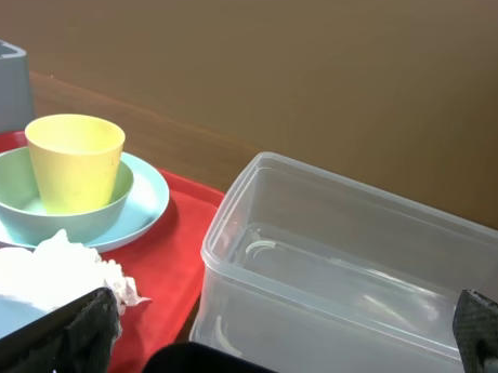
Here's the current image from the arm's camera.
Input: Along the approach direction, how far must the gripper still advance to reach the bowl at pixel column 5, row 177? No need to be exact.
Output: 8 inches
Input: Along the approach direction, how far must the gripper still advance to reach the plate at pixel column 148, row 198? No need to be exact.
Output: 10 inches
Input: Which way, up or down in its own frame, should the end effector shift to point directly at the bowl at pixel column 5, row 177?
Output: Down
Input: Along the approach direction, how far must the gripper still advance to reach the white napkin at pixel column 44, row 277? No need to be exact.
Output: 4 inches
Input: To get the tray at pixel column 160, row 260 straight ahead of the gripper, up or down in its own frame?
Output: Down
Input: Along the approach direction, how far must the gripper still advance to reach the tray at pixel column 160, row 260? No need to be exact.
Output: 8 inches
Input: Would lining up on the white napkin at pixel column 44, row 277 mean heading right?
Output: Nope
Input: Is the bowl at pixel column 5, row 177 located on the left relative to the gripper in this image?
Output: Yep
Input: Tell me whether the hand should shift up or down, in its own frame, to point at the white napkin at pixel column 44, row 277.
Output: Down
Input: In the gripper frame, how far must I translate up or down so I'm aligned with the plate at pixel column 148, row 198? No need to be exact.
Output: Down: 4 inches
